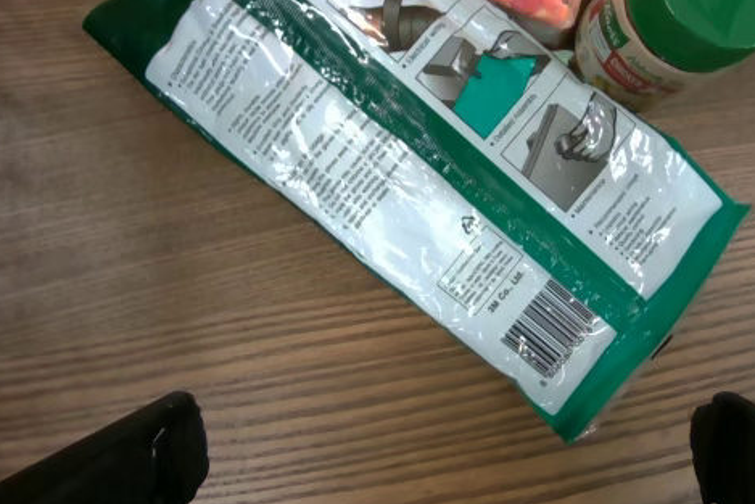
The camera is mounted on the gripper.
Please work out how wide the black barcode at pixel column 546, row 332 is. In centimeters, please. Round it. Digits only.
3
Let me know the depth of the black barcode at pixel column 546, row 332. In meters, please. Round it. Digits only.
0.23
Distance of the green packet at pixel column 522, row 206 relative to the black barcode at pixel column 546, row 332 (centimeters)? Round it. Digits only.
6
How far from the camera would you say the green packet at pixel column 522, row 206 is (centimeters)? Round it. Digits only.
22
